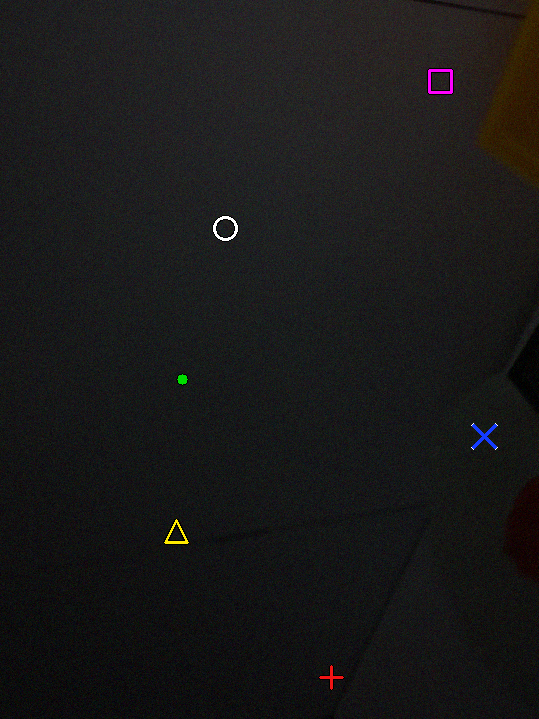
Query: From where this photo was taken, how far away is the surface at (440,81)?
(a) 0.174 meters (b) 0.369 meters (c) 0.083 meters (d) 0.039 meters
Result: (b) 0.369 meters
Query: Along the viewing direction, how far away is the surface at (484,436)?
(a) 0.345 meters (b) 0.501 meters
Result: (b) 0.501 meters
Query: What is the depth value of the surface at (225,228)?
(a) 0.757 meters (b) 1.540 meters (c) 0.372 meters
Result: (c) 0.372 meters
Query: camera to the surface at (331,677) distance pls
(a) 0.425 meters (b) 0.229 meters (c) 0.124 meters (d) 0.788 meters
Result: (d) 0.788 meters
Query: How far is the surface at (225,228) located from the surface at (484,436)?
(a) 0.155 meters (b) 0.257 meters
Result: (b) 0.257 meters
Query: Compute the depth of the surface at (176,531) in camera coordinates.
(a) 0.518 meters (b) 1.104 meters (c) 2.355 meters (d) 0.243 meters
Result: (a) 0.518 meters
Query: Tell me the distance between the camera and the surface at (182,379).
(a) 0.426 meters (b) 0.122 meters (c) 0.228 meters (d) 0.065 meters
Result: (a) 0.426 meters
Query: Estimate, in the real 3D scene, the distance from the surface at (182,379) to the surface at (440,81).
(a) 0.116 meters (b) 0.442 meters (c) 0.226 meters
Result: (c) 0.226 meters
